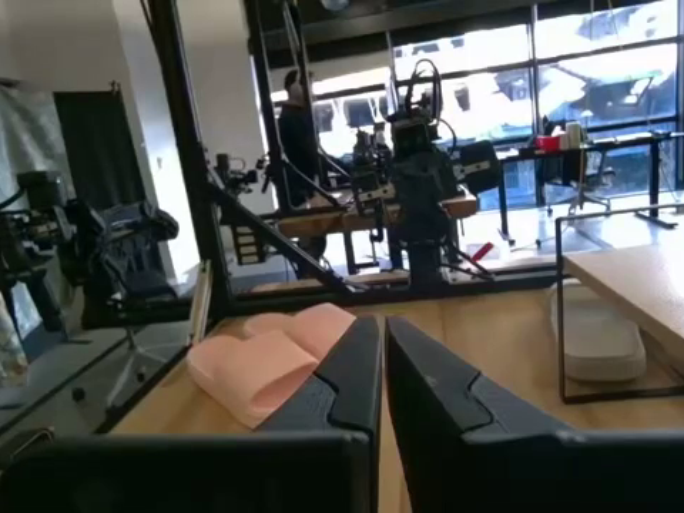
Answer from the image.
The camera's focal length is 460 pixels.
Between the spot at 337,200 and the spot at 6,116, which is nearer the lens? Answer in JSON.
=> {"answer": "spot at 337,200"}
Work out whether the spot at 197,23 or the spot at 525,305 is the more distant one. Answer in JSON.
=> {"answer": "spot at 197,23"}
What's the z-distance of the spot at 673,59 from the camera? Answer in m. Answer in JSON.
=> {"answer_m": 4.03}
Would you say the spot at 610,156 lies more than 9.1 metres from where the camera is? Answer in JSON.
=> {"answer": false}
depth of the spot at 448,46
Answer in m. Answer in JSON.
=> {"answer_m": 4.35}
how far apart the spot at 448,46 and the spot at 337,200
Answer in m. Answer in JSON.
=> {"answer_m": 3.08}
